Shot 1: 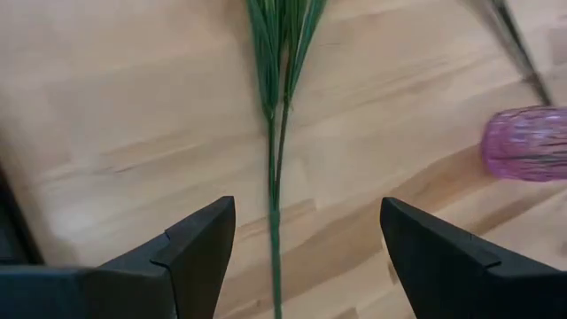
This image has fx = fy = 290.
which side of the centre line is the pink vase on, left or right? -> right
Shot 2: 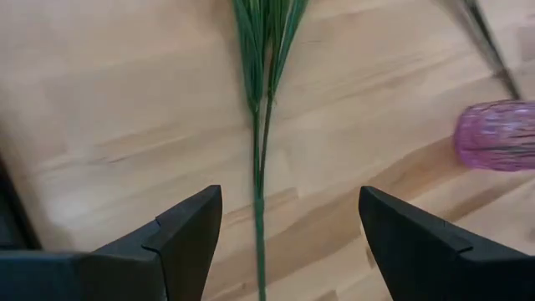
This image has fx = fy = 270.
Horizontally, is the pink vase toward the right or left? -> right
